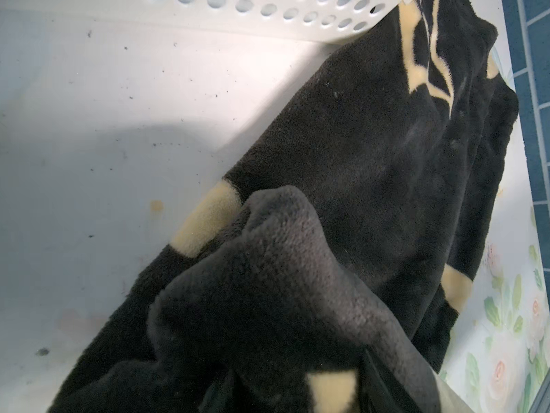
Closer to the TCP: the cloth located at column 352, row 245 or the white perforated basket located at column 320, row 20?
The cloth.

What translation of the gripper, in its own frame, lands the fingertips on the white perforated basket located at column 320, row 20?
Right by 11 mm, up by 121 mm, forward by 104 mm.

